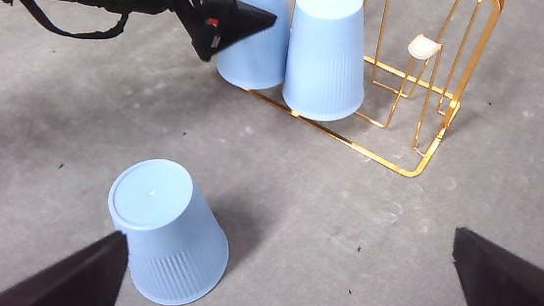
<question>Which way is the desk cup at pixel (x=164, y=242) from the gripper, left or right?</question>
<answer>Left.</answer>
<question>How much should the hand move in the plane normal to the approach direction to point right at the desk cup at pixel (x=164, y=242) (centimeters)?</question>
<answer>8.4cm left / 9.9cm down.</answer>
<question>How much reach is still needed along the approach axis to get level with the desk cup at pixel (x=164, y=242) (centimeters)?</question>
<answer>14.5cm.</answer>
